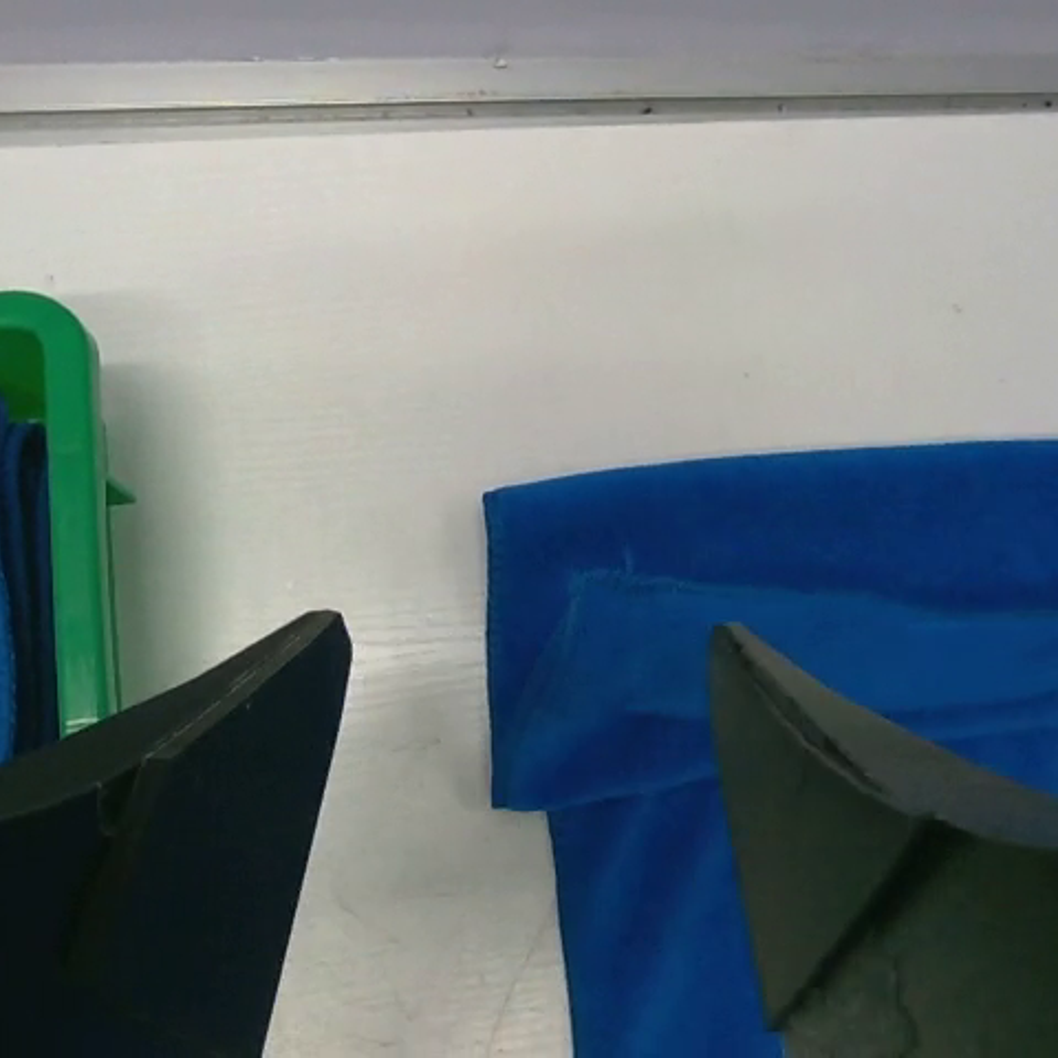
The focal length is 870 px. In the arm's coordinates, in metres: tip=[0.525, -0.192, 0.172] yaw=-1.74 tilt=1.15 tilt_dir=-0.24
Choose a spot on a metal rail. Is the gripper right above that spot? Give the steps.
Metal rail: at (556, 89)
Spot straight below the gripper: (469, 703)
Offset right in the picture ≈ 0.029 m
Offset up in the picture ≈ 0.264 m
Picture right, in the arm's axes = (cos(yaw), sin(yaw)) = (cos(-1.74), sin(-1.74)) = (-0.168, -0.986)
Picture up, in the arm's axes = (-sin(yaw), cos(yaw)) = (0.986, -0.168)
Move = offset right × picture right + offset up × picture up = 0.029 × (-0.168, -0.986) + 0.264 × (0.986, -0.168) = (0.255, -0.073) m
New position = tip + move = (0.525, -0.192) + (0.255, -0.073) = (0.780, -0.265) m
Distance to move = √(0.255² + (-0.073)²) = 0.265 m
Lined up (within 0.02 m)? 0.265 ≥ 0.02, so no
